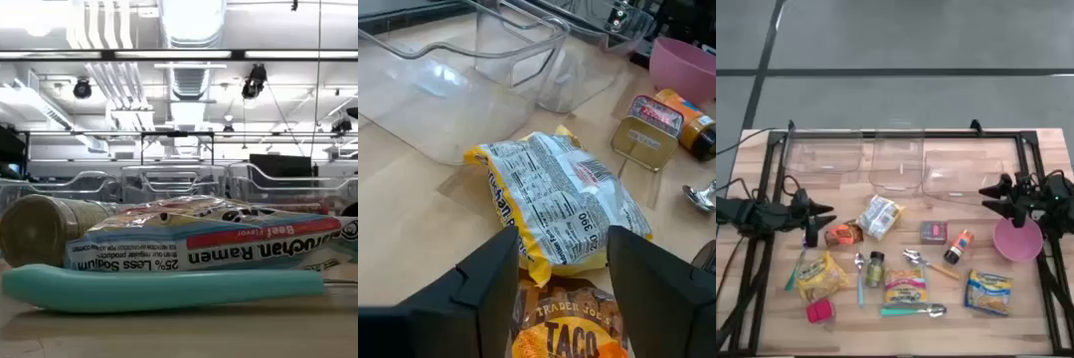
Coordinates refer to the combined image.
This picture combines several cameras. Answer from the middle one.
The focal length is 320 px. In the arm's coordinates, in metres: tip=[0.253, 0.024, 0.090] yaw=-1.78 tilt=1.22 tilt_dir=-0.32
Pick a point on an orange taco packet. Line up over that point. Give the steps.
Orange taco packet: pixel (570, 326)
Where the gripper would land: (501, 356)
Gap right in the image ≈ 0.039 m
Gap up in the image ≈ 0.018 m
Image right, in the arm's axes = (cos(yaw), sin(yaw)) = (cos(-1.78), sin(-1.78)) = (-0.208, -0.978)
Image up, in the arm's axes = (-sin(yaw), cos(yaw)) = (0.978, -0.208)
Move = gap right × image right + gap up × image up = 0.039 × (-0.208, -0.978) + 0.018 × (0.978, -0.208) = (0.009, -0.042) m
Goal = tip + move = (0.253, 0.024) + (0.009, -0.042) = (0.262, -0.018) m
Length of the move = √(0.009² + (-0.042)²) = 0.043 m
Lined up to begin with (within 0.02 m)? 0.043 ≥ 0.02, so no
